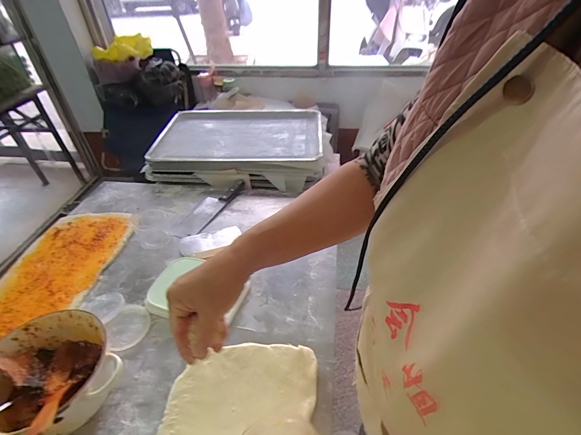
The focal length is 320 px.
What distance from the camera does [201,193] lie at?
39.61 inches

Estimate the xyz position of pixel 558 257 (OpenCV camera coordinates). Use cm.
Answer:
(10.1, 1.5, 12.1)

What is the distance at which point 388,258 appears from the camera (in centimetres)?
25.0

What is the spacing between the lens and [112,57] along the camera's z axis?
2.252m

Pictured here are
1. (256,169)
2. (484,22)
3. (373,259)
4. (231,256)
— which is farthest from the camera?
(256,169)

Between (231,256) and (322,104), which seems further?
(322,104)

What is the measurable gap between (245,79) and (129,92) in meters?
0.754

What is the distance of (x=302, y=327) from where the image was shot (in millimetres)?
643

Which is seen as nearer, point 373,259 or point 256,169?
point 373,259

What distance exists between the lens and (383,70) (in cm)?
221.1

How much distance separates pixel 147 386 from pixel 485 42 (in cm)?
66.1

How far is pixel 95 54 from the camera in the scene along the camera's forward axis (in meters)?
2.161

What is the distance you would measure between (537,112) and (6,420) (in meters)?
0.744

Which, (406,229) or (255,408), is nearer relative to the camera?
(406,229)

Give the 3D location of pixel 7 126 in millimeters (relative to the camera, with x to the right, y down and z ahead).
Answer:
(-1926, -622, 2174)

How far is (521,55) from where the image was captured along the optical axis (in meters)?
0.158

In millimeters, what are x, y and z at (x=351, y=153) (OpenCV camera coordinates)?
(401, -417, 2088)

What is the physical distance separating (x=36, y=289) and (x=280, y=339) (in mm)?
574

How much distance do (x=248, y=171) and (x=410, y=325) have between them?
0.876 m

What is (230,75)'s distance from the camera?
2.150m

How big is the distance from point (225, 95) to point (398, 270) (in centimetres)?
207.2

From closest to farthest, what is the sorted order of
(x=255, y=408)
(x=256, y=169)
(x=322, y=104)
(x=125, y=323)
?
(x=255, y=408)
(x=125, y=323)
(x=256, y=169)
(x=322, y=104)

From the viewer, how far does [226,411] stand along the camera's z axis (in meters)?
0.525
